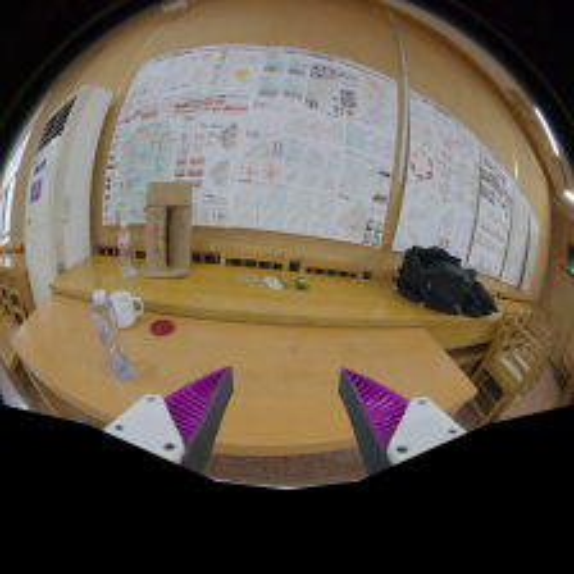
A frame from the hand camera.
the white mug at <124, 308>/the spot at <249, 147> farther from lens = spot at <249, 147>
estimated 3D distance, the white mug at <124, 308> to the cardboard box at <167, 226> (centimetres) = 49.1
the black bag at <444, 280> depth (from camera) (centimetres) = 91.4
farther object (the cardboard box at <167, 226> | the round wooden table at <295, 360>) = cardboard box
